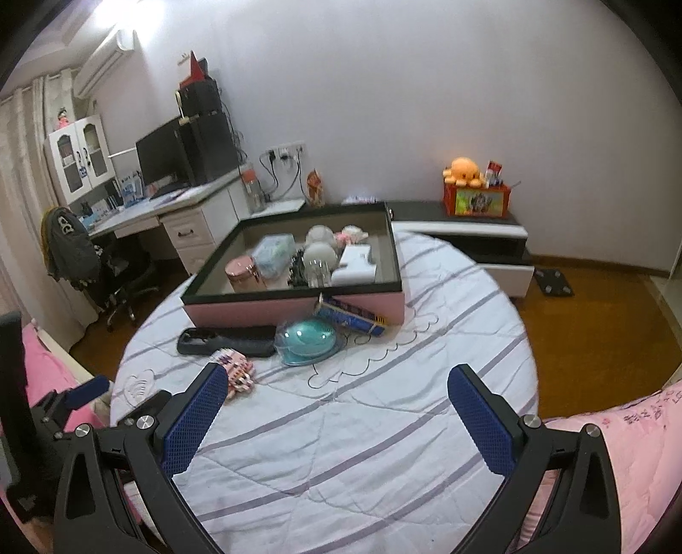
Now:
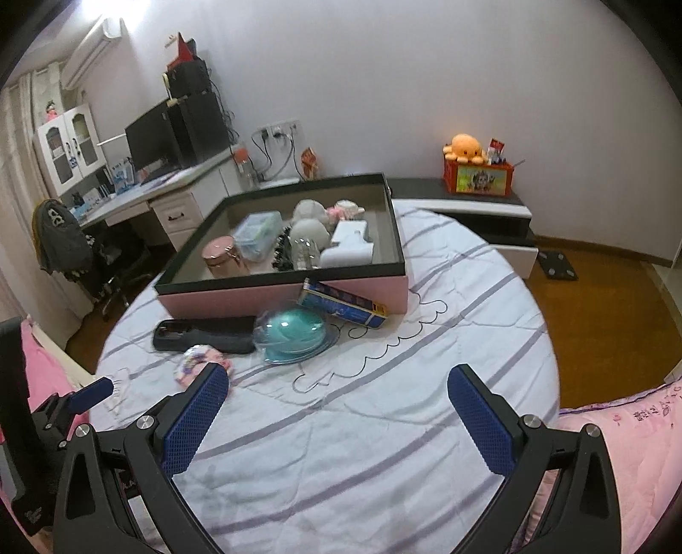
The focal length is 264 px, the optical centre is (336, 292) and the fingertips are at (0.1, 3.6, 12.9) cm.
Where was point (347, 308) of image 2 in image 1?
[354, 319]
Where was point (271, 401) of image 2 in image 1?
[289, 395]
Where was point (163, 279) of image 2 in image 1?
[188, 291]
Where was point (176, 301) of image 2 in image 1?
[200, 311]
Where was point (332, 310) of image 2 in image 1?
[341, 321]
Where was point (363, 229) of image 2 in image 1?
[367, 252]
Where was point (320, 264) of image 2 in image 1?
[331, 283]
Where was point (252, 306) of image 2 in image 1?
[270, 317]
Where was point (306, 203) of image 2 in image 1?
[318, 229]
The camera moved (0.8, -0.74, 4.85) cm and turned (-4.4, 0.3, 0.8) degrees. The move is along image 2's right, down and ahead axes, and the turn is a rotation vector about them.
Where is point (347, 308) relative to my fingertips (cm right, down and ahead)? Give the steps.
Match in image 1: (354, 319)
Lens distortion: small
Corrected for the turn = (354, 319) rotated by (4.4, -0.3, -0.8) degrees = (353, 298)
Disparity in y = 298 − 308 = -10 px
Pixels from centre = 298 − 292 = 6 px
Depth = (focal length × move down − pixels from centre × move ahead) ÷ disparity = (264 × (-0.74) − 6 × 4.85) ÷ (-10) = (-195.36 − 29.1) ÷ (-10) = -224.46 ÷ (-10) = 22.4 cm
Right of the camera = (x − centre x) × depth ÷ focal length = (347 − 336) × 22.4 ÷ 264 = 0.9 cm
Down from the camera = (y − centre y) × depth ÷ focal length = (308 − 292) × 22.4 ÷ 264 = 1.4 cm
From the fingertips = (right, down, depth) − fingertips = (0.9, 1.4, 22.4) − (0.1, 3.6, 12.9) = (0.8, -2.2, 9.5) cm
Would closing now pinch that exact spot? no
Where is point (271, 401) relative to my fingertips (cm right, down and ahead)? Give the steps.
Match in image 1: (289, 395)
Lens distortion: small
Corrected for the turn = (289, 395) rotated by (4.4, -0.3, -0.8) degrees = (290, 373)
Disparity in y = 373 − 401 = -28 px
Pixels from centre = 373 − 292 = 81 px
Depth = (focal length × move down − pixels from centre × move ahead) ÷ disparity = (264 × (-0.74) − 81 × 4.85) ÷ (-28) = (-195.36 − 392.85) ÷ (-28) = -588.21 ÷ (-28) = 21.0 cm
Right of the camera ≈ -5.7 cm
Down from the camera ≈ 9.5 cm
From the fingertips = (right, down, depth) − fingertips = (-5.7, 9.5, 21.0) − (0.1, 3.6, 12.9) = (-5.8, 5.9, 8.1) cm
Would closing now pinch that exact spot? no
